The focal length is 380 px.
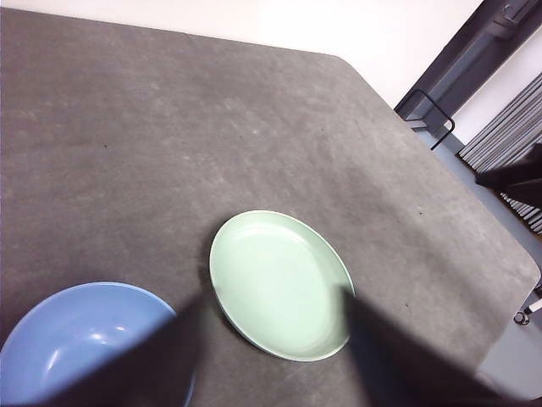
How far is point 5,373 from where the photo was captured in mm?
264

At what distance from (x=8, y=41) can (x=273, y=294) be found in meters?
0.494

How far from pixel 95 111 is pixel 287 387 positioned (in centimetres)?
42.2

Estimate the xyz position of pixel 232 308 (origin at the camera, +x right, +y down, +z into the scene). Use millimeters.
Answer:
(-49, 113, 418)

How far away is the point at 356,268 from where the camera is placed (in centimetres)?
57.9

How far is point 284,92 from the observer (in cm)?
83.0

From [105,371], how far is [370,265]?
55.8 centimetres

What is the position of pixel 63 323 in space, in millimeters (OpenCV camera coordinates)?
(-174, 97, 314)

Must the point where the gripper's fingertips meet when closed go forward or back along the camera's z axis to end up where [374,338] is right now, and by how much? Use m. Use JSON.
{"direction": "back", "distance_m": 0.037}

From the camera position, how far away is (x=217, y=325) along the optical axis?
0.406 m

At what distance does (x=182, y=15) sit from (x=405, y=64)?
3.152 feet

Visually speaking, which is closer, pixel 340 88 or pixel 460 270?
pixel 460 270

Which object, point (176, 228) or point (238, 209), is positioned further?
point (238, 209)

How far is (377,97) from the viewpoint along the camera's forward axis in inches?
43.03

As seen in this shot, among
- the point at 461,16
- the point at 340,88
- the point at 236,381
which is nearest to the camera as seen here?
the point at 236,381

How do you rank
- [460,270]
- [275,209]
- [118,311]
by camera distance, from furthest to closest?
[460,270], [275,209], [118,311]

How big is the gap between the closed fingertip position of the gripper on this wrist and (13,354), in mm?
255

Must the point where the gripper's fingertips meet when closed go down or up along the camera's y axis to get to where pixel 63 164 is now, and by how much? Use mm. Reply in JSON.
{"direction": "up", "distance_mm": 75}

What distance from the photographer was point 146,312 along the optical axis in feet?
1.115

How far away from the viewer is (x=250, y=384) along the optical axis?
0.383 metres

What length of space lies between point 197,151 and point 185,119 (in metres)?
0.068

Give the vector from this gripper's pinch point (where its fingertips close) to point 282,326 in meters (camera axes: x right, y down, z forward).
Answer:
(0.005, 0.110, 0.314)

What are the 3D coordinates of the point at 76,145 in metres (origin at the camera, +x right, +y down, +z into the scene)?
(-0.243, -0.071, 0.469)

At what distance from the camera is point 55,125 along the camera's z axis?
18.55 inches

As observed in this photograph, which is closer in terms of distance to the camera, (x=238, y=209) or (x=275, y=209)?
(x=238, y=209)

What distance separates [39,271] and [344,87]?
33.59 inches

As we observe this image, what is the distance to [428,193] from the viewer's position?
85.7cm
